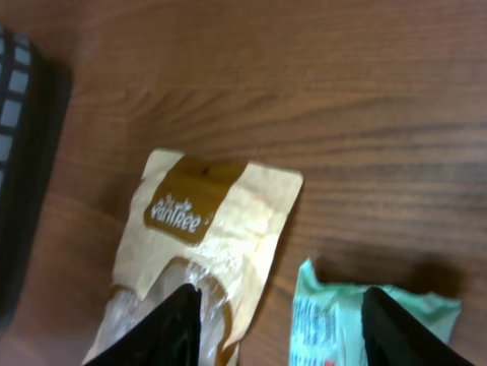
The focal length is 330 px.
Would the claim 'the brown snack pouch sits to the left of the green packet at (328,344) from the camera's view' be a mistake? No
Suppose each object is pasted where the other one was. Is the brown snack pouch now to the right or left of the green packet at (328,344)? Right
